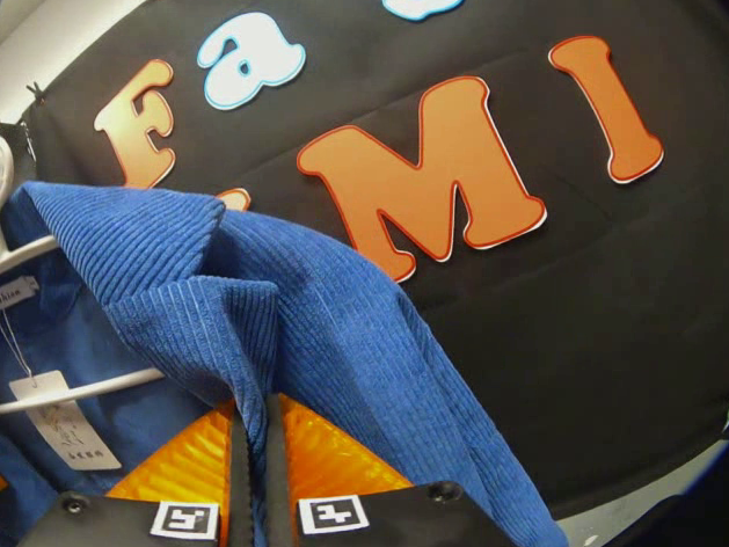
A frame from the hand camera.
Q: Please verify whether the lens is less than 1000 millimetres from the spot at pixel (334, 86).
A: yes
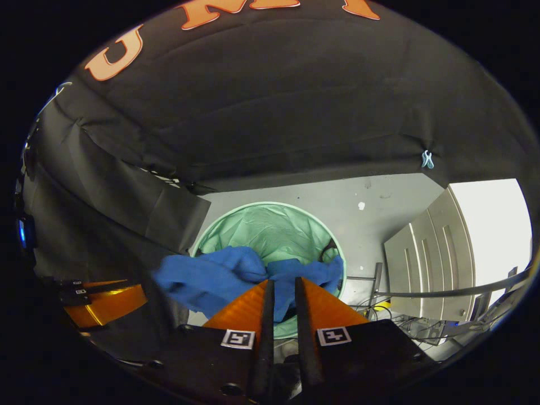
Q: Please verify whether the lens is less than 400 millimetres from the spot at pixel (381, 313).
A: no
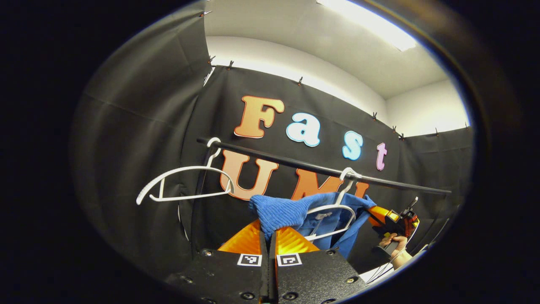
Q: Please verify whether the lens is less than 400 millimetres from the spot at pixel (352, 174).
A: yes
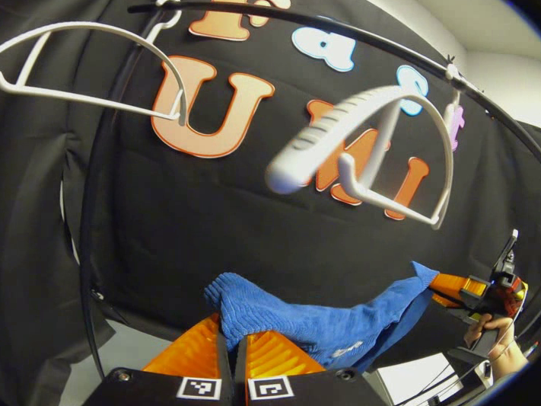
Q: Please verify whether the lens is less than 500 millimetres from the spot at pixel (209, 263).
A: no
